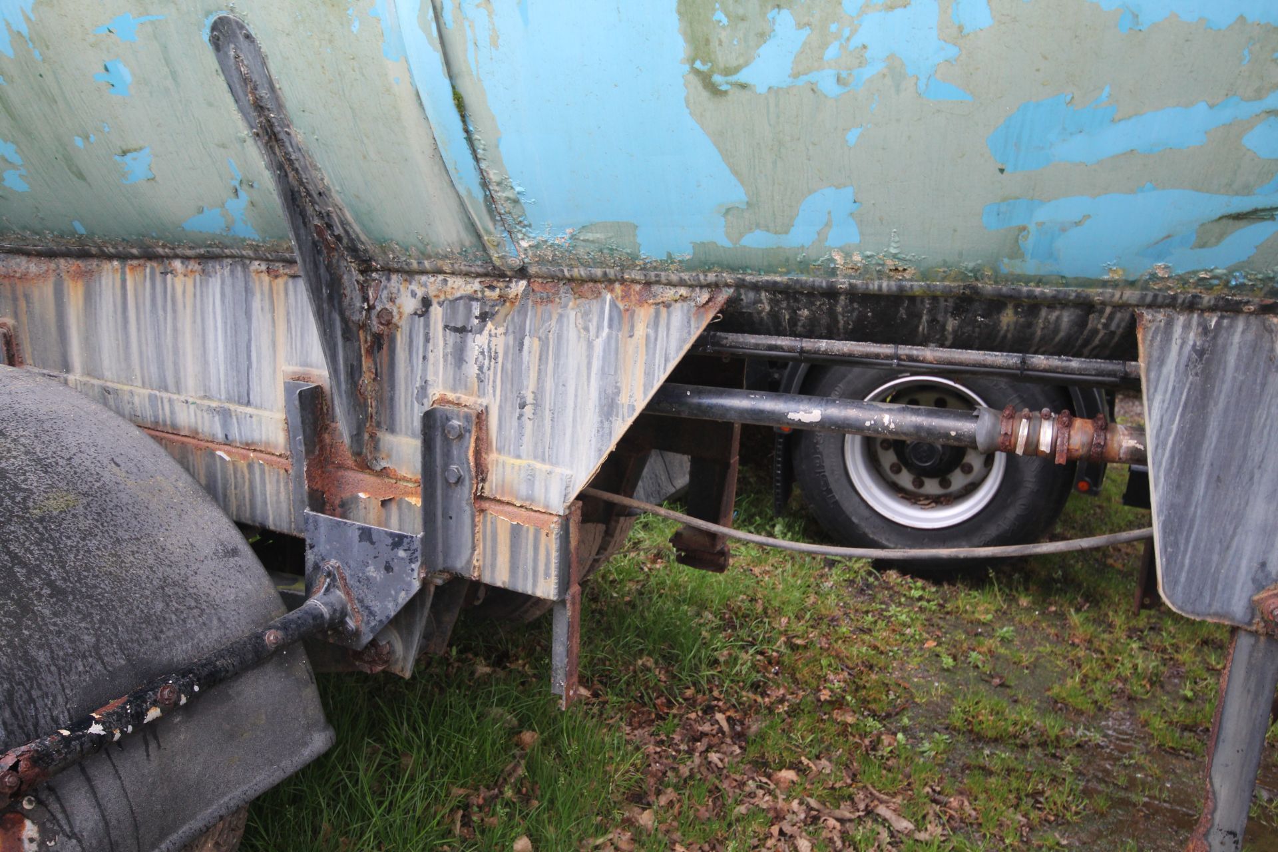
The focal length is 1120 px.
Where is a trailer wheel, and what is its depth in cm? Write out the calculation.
Position in the image: (926, 472)
Opposite edges: (794, 456), (1070, 484)
Span in the image = sqrt((1070 - 794)^2 + (484 - 456)^2) = 277 px
Real span: about 104.8 cm
Distance = focal length * real span / span in the image = 1120 * 104.8 / 277 = 423.7 cm
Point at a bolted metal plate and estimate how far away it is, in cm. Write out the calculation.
Position in the image: (448, 489)
Opposite edges: (447, 405), (451, 572)
Span in the image = sqrt((451 - 447)^2 + (572 - 405)^2) = 167 px
Real span: about 33.5 cm
Distance = focal length * real span / span in the image = 1120 * 33.5 / 167 = 224.7 cm
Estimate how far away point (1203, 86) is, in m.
1.553
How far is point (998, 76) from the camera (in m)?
1.622
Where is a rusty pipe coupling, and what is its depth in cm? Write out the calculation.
Position in the image: (1060, 437)
Opposite edges: (978, 428), (1144, 446)
Span in the image = sqrt((1144 - 978)^2 + (446 - 428)^2) = 167 px
Real span: about 29.6 cm
Distance = focal length * real span / span in the image = 1120 * 29.6 / 167 = 198.5 cm
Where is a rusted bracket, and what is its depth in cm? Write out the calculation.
Position in the image: (312, 229)
Opposite edges: (235, 18), (362, 451)
Span in the image = sqrt((362 - 235)^2 + (451 - 18)^2) = 451 px
Real span: about 87.0 cm
Distance = focal length * real span / span in the image = 1120 * 87.0 / 451 = 216.1 cm
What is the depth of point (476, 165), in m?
1.950
